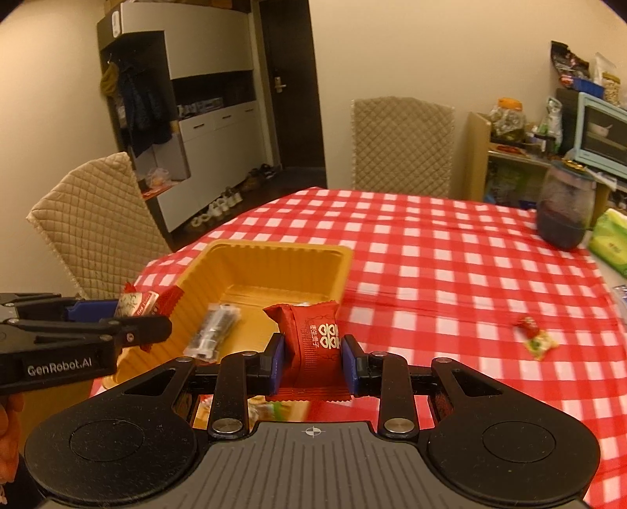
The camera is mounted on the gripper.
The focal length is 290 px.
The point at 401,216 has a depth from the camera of 58.7 centimeters.
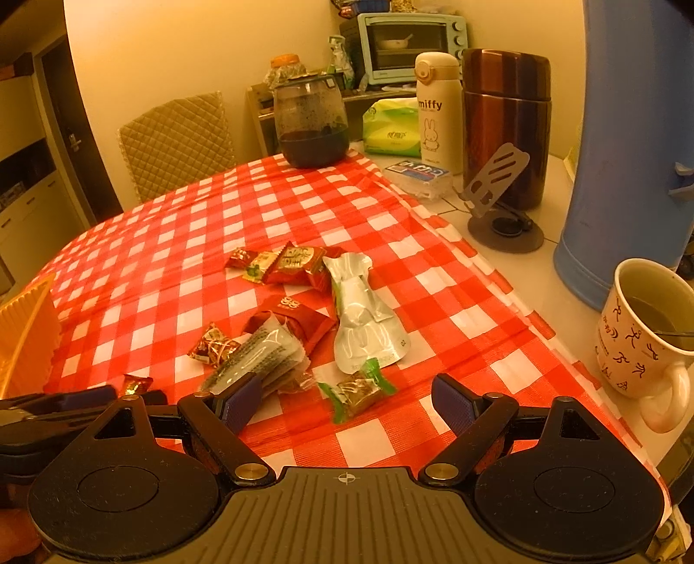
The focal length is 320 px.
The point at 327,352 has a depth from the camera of 23.9 centimeters.
